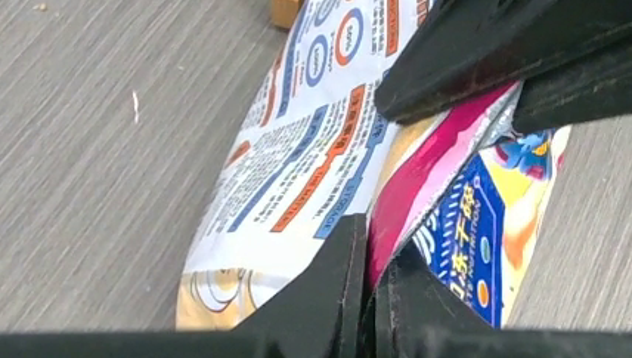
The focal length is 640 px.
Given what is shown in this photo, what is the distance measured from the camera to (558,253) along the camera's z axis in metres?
0.43

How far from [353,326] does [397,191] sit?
46 mm

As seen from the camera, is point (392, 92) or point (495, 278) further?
point (495, 278)

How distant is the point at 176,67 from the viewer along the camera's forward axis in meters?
0.47

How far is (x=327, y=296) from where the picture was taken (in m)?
0.10

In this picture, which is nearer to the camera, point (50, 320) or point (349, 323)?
point (349, 323)

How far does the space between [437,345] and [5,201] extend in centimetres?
44.7

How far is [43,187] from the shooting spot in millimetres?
436

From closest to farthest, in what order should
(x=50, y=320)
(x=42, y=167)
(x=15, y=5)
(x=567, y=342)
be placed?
(x=567, y=342) < (x=50, y=320) < (x=42, y=167) < (x=15, y=5)

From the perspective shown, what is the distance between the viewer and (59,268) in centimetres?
41.9

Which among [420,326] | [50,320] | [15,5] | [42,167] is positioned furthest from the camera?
[15,5]

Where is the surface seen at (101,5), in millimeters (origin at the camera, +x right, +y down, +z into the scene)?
(-158, -129, 483)

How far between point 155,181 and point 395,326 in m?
0.38

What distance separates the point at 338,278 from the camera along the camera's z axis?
10.5 centimetres

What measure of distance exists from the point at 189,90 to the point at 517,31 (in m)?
0.37

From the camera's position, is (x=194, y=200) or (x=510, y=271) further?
(x=194, y=200)

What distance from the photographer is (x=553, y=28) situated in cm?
10.9

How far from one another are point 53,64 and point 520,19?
0.42 metres

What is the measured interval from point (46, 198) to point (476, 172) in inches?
11.64

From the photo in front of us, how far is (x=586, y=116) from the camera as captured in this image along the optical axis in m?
0.12

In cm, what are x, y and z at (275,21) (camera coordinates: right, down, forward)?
(-2.9, -11.6, 47.1)

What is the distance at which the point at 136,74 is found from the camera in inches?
18.34

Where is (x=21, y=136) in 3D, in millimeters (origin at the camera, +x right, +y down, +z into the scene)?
(-196, -29, 447)
